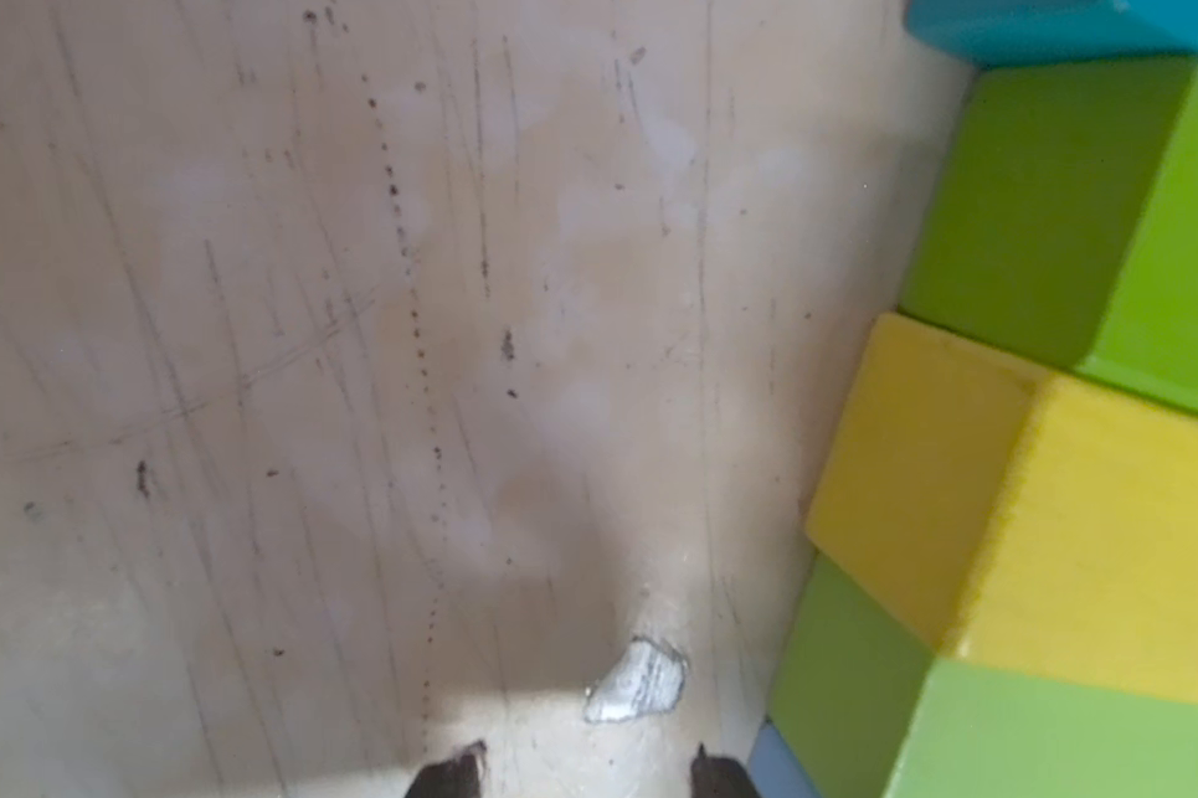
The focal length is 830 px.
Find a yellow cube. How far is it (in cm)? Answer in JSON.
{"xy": [1085, 535], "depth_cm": 8.3}
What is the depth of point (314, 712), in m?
0.098
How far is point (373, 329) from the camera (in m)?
0.090
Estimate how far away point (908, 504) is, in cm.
9.2
